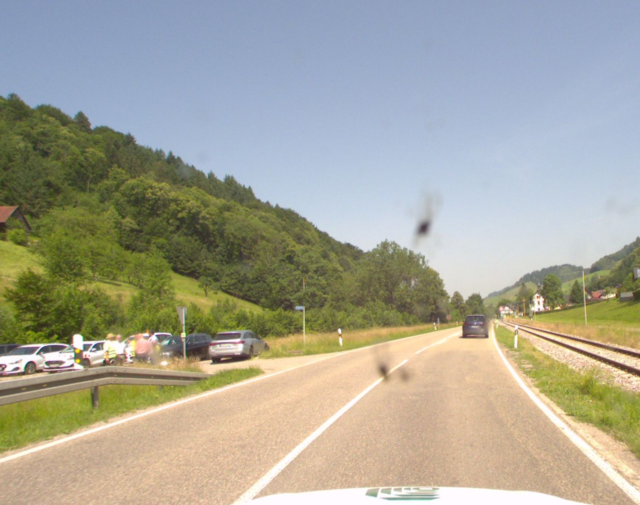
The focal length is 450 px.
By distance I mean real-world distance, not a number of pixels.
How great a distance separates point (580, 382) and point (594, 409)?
1.82 meters

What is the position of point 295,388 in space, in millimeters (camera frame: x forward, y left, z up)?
(10455, 537, -3126)

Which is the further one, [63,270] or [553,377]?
[63,270]

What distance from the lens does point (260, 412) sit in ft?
25.2

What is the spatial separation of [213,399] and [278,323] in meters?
45.3

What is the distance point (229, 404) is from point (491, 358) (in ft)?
34.8

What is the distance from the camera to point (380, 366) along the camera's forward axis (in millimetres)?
14649

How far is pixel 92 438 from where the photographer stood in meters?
6.34

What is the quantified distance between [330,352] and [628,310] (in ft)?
200

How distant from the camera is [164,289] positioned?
196 feet

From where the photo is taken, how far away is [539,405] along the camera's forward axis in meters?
7.09

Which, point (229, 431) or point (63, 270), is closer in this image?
point (229, 431)

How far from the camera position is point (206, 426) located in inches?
270

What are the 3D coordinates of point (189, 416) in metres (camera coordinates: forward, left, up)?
(7.79, 2.13, -2.73)

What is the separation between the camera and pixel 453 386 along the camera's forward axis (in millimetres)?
9725

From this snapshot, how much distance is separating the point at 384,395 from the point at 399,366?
19.1 ft

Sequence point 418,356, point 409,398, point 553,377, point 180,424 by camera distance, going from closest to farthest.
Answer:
point 180,424 → point 409,398 → point 553,377 → point 418,356

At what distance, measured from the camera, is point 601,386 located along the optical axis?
763cm

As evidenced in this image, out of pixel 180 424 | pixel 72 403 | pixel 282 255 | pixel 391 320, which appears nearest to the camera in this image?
pixel 180 424

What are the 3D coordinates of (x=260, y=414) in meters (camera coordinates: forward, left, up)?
(7.60, 0.96, -2.69)

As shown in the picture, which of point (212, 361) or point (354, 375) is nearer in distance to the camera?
point (354, 375)

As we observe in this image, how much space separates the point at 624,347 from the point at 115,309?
5030 centimetres

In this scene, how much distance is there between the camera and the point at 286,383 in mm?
11295
